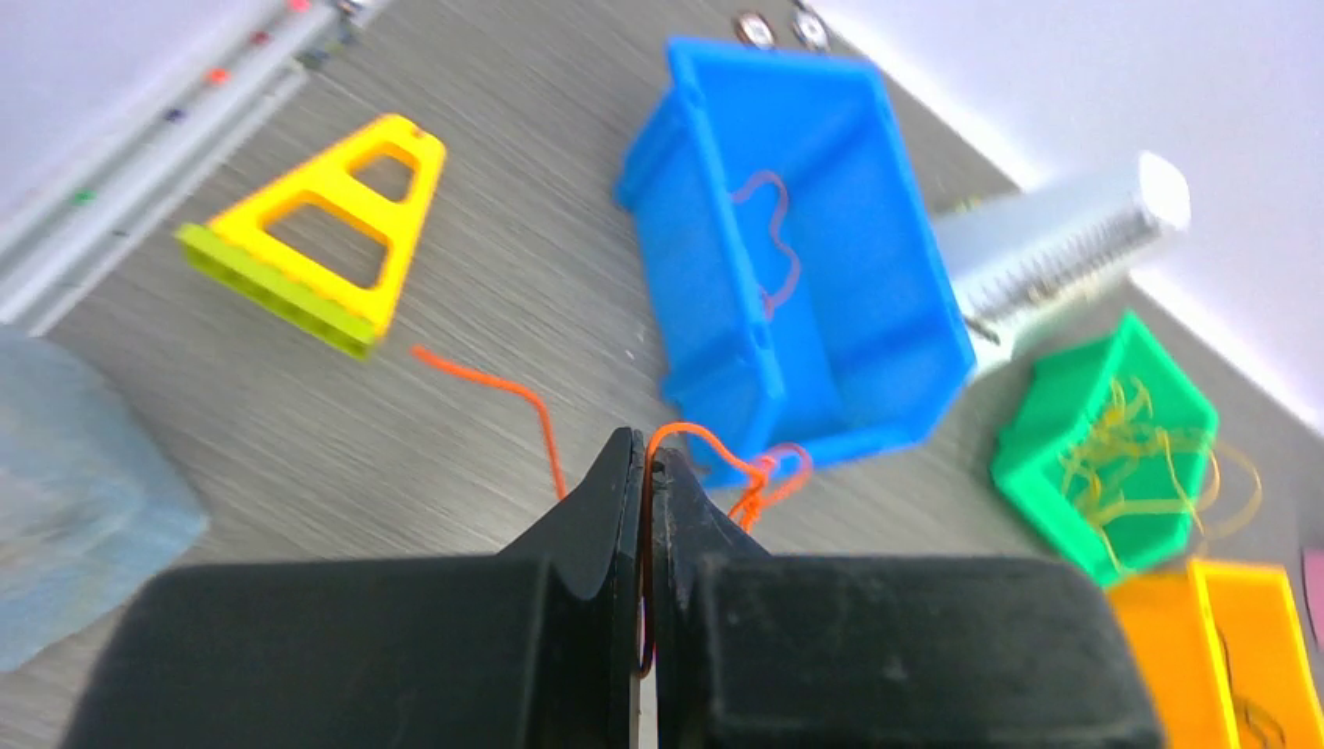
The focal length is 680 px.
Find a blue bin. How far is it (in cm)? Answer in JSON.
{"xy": [812, 250], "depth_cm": 48.5}
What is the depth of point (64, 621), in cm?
26.4
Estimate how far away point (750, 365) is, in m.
0.33
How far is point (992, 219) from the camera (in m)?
0.44
